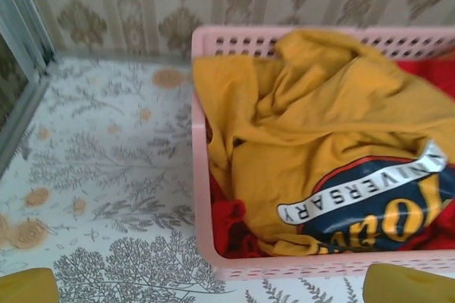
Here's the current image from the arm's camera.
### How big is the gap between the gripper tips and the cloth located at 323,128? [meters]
The fingertips are 0.193 meters from the cloth located at 323,128.

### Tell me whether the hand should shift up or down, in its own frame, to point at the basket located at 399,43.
In the gripper's frame, pointing straight at the basket located at 399,43 requires the gripper to move up.

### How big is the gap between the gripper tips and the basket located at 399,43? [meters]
The fingertips are 0.363 meters from the basket located at 399,43.

